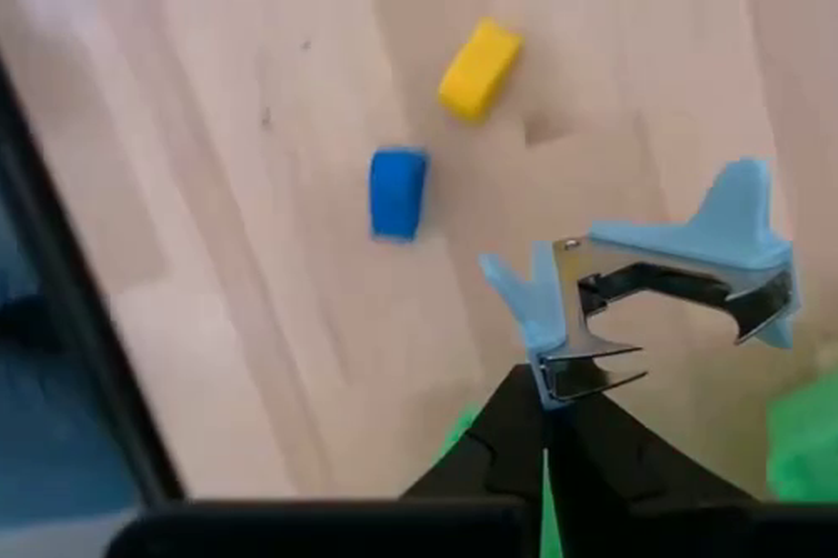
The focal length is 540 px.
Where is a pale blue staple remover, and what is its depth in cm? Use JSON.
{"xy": [666, 274], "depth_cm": 9.1}
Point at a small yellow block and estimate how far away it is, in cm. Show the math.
Location: (477, 67)
Opposite edges: (456, 57), (501, 82)
Size in pixels = sqrt((501 - 456)**2 + (82 - 57)**2) = 51 px
True size ~ 1.9 cm
Distance from the camera = focal length * true size / size in pixels = 540 * 1.9 / 51 = 20.1 cm
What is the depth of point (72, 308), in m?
0.275
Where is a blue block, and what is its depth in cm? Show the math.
Location: (400, 191)
Opposite edges: (398, 147), (398, 241)
Size in pixels = 241 - 147 = 94 px
True size ~ 3.8 cm
Distance from the camera = focal length * true size / size in pixels = 540 * 3.8 / 94 = 21.8 cm
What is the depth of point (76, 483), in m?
0.305
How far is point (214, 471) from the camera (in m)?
0.288
